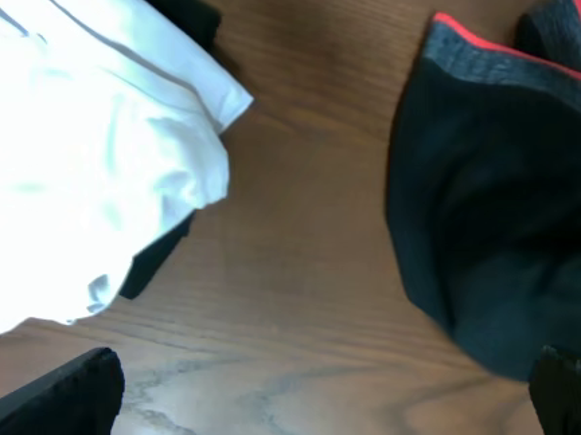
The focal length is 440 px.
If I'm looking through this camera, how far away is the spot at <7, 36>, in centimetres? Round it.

26 centimetres

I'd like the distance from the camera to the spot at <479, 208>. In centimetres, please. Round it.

36 centimetres

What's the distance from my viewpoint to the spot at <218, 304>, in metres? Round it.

0.34 metres

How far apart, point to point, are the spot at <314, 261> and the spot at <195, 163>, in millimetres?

136 millimetres

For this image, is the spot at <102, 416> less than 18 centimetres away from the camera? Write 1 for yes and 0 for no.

1

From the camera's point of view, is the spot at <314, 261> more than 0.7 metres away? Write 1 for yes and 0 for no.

0

